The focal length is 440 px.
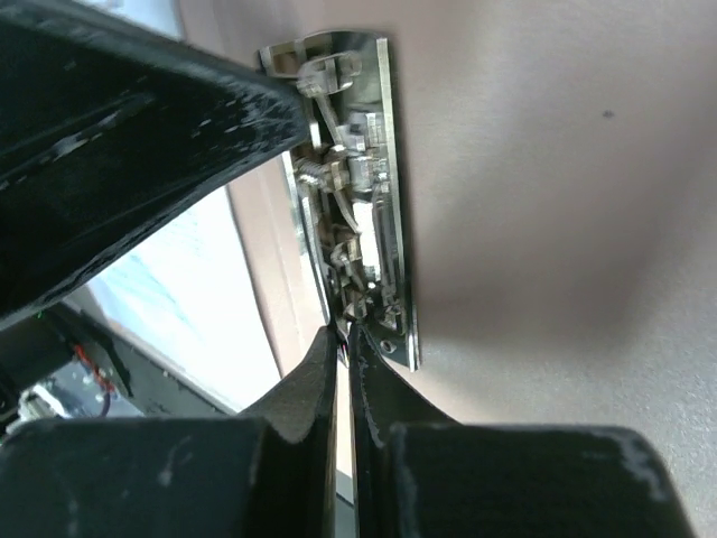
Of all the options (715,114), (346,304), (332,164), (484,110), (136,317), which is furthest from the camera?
(136,317)

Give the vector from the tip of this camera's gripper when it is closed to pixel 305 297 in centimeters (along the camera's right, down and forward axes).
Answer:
(-1.6, -1.1, 1.3)

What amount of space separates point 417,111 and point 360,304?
5.9 cm

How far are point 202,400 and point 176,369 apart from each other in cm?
2.8

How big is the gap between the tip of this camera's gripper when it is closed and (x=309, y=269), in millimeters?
25

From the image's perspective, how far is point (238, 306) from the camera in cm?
19.8

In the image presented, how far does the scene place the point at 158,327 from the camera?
282 millimetres

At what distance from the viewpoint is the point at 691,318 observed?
85 mm

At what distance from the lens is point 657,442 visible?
0.10 metres

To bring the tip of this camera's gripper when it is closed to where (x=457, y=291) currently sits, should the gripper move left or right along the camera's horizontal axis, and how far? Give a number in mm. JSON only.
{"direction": "right", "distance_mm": 30}

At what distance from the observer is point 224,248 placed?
0.583ft

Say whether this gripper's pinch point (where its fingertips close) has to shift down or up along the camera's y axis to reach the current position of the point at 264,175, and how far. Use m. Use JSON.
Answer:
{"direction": "up", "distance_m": 0.051}

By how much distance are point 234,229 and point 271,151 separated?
63 millimetres

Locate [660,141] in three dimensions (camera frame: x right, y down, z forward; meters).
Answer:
(0.051, -0.022, 0.073)

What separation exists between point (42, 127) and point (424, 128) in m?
0.08

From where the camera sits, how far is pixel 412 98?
9.4 cm

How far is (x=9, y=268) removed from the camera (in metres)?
0.09

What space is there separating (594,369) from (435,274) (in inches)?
1.75

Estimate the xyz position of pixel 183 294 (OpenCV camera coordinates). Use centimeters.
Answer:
(-9.1, 1.1, 22.8)

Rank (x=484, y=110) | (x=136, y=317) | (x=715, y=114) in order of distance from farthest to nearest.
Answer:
(x=136, y=317) > (x=484, y=110) > (x=715, y=114)

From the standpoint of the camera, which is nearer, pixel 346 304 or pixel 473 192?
pixel 473 192

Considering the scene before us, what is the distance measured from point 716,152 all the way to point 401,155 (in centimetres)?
5.9

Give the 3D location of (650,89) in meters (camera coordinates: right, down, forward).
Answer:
(0.047, -0.030, 0.070)

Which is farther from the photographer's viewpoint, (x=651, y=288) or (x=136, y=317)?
(x=136, y=317)

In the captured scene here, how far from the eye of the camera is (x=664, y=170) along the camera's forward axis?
7.5 centimetres

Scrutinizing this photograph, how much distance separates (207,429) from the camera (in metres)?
0.03

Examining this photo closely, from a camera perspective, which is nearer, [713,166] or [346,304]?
[713,166]
